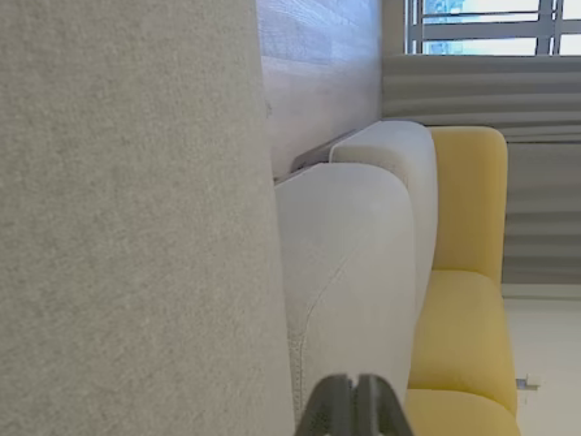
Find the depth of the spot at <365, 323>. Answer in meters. 0.837m or so.
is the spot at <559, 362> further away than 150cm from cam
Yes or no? Yes.
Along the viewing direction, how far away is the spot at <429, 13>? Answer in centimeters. Depth: 369.8cm.
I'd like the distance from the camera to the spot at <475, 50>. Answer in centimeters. I'd say 361.5cm.
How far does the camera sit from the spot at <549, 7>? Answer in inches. Somewhere near 139.3in.
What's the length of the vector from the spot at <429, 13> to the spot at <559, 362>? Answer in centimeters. ~208.2cm
